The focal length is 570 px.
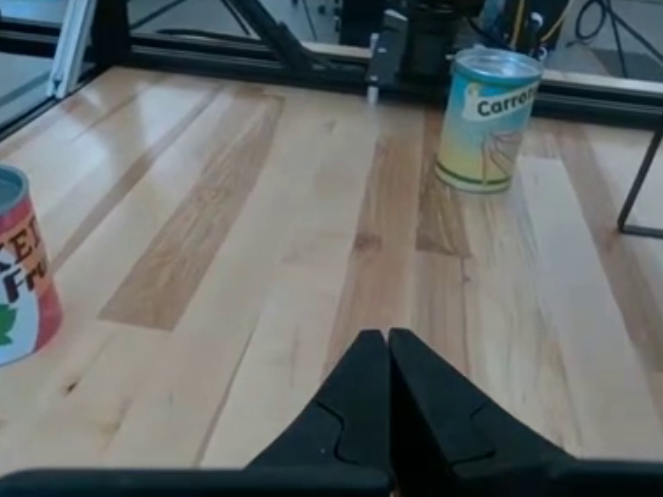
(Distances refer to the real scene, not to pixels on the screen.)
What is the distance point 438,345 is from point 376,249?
3.80 inches

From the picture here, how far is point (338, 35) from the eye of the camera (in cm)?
106.4

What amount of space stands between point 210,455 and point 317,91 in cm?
47.0

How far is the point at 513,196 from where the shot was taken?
473 millimetres

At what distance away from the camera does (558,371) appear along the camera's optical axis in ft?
1.03

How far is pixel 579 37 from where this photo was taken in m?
3.33

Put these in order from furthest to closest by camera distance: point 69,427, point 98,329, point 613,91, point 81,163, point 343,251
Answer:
point 613,91 > point 81,163 > point 343,251 > point 98,329 > point 69,427

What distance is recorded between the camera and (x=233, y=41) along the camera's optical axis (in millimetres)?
692

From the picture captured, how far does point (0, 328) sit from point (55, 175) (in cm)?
20.8

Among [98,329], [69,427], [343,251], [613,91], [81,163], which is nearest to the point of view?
[69,427]

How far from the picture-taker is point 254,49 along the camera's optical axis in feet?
2.20

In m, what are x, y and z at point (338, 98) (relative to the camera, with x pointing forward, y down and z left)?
(0.625, -0.165, -0.007)

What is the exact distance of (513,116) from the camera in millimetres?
435

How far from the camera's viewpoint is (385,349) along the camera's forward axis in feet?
0.31

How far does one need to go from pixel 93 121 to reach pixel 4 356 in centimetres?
31.3

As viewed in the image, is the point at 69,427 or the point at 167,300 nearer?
the point at 69,427

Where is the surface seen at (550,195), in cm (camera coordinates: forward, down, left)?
(48.0, -4.5, -18.5)

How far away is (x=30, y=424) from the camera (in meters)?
0.26

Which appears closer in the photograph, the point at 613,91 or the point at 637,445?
the point at 637,445

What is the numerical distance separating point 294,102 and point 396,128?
0.384ft

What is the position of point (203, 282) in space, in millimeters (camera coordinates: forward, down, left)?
(352, 22, 81)

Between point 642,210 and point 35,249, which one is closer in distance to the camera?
point 35,249

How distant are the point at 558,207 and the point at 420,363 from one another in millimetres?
418
